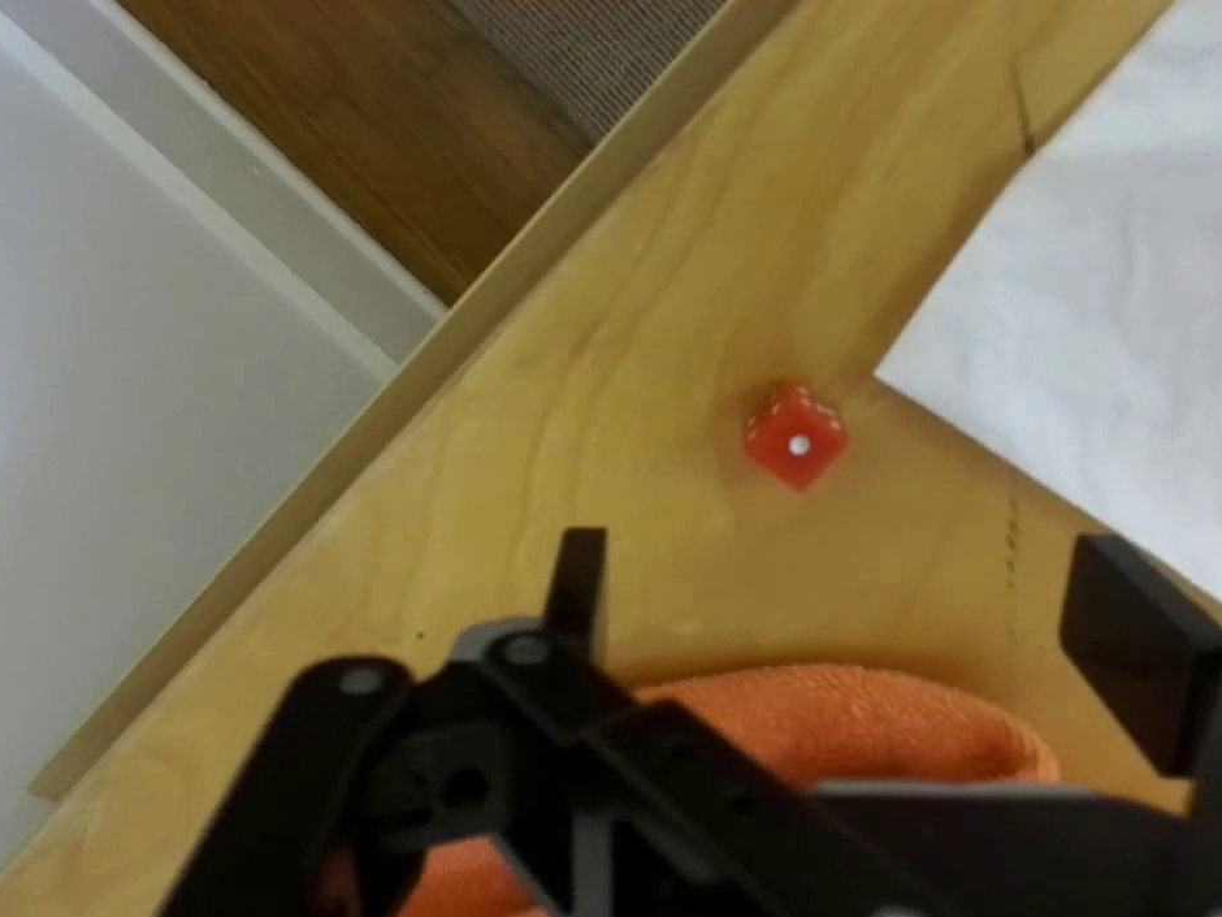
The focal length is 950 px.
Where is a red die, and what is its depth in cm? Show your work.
Pixel: (792, 433)
Endpoints: (762, 409), (829, 465)
Apparent span = √((829 - 762)² + (465 - 409)²) = 87 px
Physical span ≈ 1.7 cm
Depth = focal length · physical span / apparent span = 950 · 1.7 / 87 = 18.6 cm
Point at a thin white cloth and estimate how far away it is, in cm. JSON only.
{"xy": [1191, 336], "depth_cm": 18.4}
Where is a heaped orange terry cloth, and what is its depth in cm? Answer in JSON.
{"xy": [827, 719], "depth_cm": 21.1}
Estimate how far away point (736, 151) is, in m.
0.178
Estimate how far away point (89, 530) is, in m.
0.558
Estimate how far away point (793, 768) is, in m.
0.220
